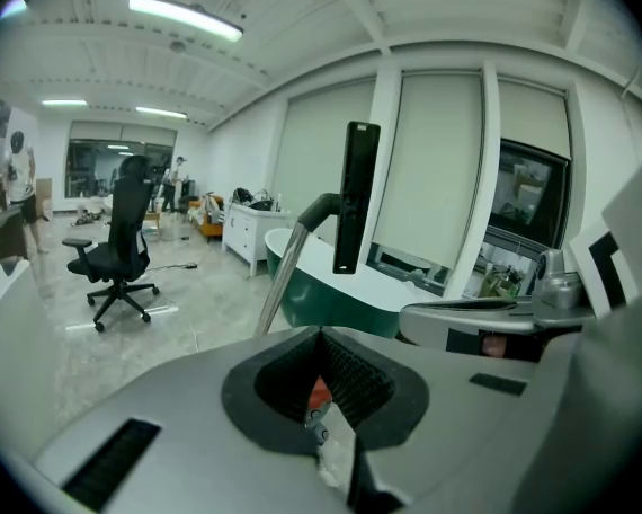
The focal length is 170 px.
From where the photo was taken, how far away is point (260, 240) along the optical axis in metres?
1.876

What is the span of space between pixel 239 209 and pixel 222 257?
775mm

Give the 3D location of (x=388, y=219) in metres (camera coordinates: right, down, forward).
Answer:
(0.640, -0.354, 1.535)

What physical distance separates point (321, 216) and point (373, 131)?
15.6cm

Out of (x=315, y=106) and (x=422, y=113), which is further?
(x=315, y=106)

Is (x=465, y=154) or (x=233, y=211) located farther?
(x=233, y=211)

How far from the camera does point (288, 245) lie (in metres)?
0.306

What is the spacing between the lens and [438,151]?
1.137 meters

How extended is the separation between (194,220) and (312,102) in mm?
3129

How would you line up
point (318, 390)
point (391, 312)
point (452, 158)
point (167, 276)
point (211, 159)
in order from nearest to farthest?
1. point (318, 390)
2. point (391, 312)
3. point (452, 158)
4. point (167, 276)
5. point (211, 159)

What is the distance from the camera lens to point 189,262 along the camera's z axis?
186.0 cm

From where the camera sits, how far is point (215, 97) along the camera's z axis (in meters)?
2.362

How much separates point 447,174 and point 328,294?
1.371 m

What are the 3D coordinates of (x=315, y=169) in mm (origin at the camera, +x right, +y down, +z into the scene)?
(-61, -1093, 1965)

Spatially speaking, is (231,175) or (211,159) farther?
(211,159)

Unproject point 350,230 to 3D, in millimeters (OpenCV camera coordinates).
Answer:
(51, -45, 284)

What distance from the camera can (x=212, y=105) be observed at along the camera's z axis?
2633 millimetres

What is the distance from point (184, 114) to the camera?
2446mm

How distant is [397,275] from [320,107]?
2336 mm

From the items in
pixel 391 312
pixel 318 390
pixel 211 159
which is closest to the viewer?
pixel 318 390

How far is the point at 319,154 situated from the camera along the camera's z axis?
6.246ft

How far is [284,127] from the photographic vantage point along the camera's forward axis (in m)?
2.226

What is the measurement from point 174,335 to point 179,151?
5433 mm
